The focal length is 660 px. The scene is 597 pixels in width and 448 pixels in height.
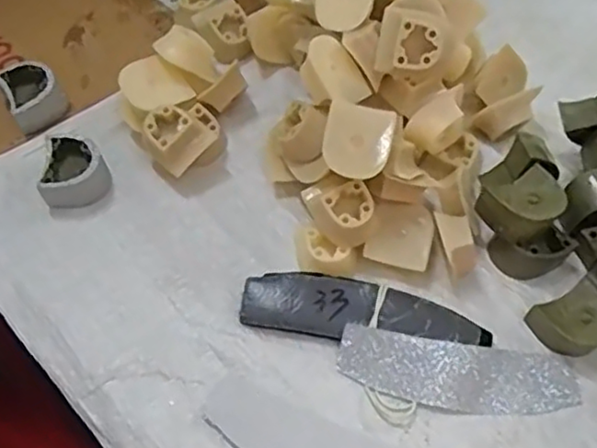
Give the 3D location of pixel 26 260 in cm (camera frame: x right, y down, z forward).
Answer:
(-18.5, 2.5, 44.2)

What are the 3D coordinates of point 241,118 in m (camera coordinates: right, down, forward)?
(-0.045, -0.082, 0.516)

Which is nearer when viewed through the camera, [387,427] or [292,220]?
[387,427]

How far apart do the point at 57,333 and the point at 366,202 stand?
0.707ft

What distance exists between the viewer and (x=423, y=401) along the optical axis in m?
0.395

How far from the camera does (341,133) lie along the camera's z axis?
0.422 meters

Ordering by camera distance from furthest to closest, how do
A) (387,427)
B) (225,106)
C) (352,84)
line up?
(225,106)
(352,84)
(387,427)

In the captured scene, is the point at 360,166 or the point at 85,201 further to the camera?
the point at 85,201

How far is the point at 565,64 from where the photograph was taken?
521mm

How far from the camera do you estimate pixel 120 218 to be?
0.463m

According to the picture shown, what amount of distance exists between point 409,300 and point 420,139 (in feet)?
0.370

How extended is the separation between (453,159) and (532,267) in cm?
9.5

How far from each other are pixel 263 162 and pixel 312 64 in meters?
0.090

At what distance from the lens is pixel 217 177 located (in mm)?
487

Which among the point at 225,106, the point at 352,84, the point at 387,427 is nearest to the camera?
the point at 387,427

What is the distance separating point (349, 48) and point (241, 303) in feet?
0.598

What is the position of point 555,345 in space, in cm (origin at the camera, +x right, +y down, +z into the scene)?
(16.2, 7.7, 41.5)

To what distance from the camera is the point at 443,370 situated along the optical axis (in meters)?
0.400

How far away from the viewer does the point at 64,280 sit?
43.7 centimetres

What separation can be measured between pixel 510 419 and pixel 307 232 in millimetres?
171

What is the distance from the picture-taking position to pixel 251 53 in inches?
21.55

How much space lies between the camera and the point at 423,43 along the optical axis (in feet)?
1.396
